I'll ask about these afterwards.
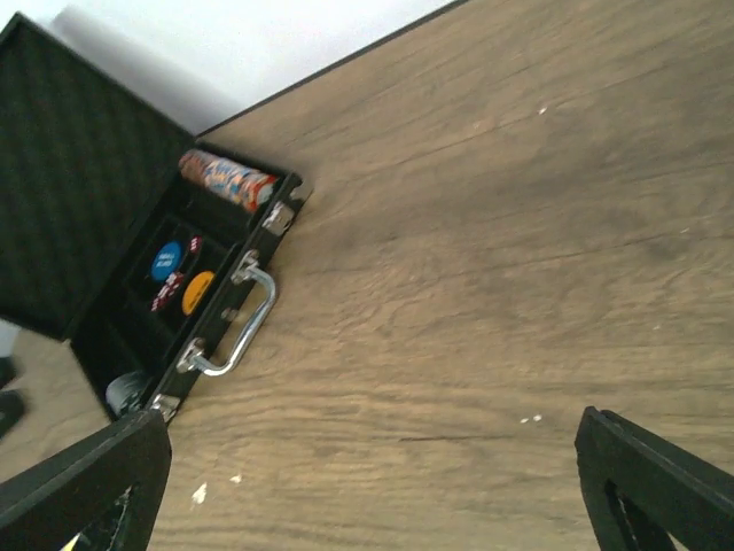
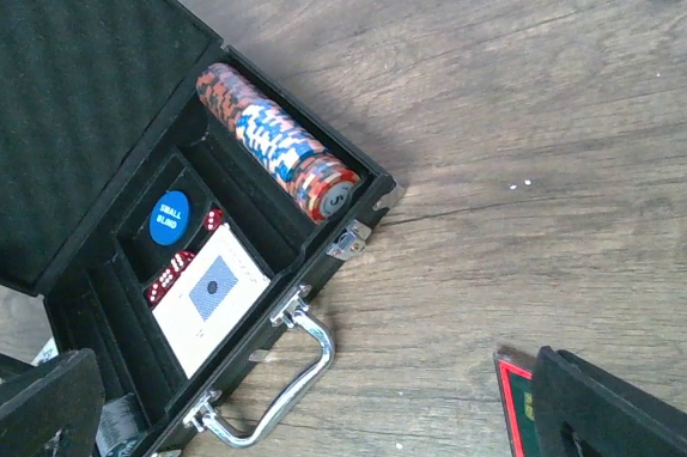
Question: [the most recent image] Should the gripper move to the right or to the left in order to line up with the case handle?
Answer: left

